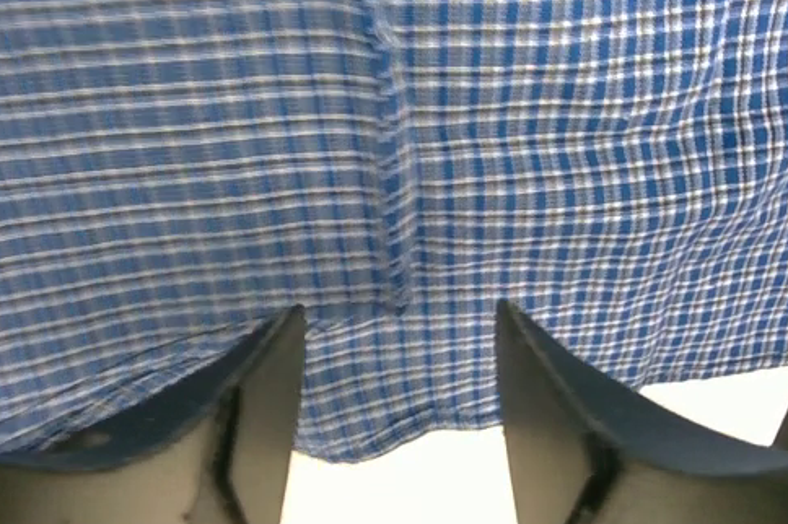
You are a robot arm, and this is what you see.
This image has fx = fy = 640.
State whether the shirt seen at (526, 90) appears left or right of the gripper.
Right, judging by the image.
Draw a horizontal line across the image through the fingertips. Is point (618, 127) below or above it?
In the image, point (618, 127) is above the fingertips.
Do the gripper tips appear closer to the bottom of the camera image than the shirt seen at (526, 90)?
Yes.
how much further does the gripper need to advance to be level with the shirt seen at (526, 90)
The shirt seen at (526, 90): 0.043 meters.
